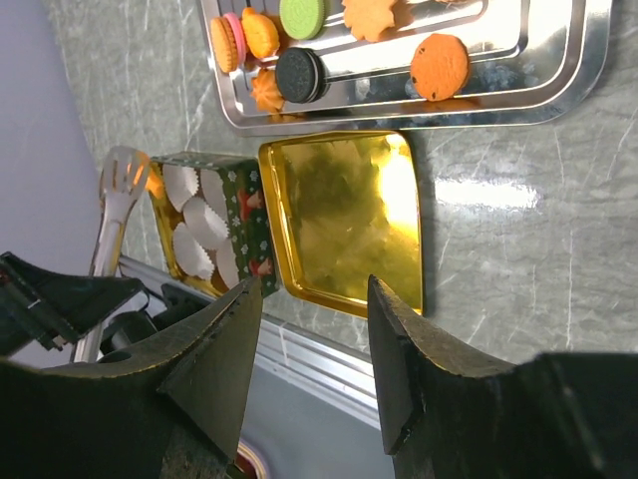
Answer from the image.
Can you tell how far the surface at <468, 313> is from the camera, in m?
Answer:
Depth: 0.325 m.
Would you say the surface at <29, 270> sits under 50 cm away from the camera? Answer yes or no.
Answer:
Yes
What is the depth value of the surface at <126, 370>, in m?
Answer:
Looks like 0.063 m.
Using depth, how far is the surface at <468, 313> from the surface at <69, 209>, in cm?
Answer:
Close to 74.0 cm.
